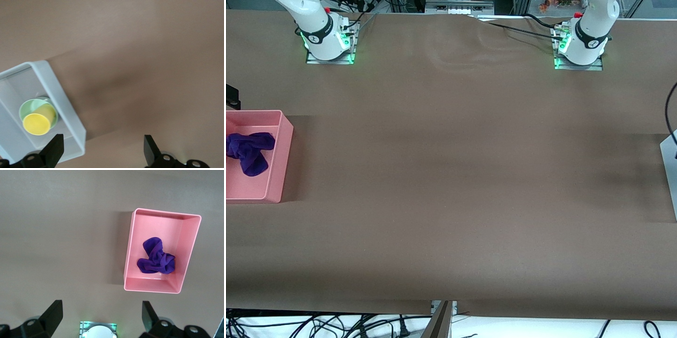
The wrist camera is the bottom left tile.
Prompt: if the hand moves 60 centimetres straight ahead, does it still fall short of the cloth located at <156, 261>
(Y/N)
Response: N

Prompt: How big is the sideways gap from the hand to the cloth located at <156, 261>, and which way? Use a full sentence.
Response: In the left-right direction, the cloth located at <156, 261> is displaced from the claw by 19 centimetres right.

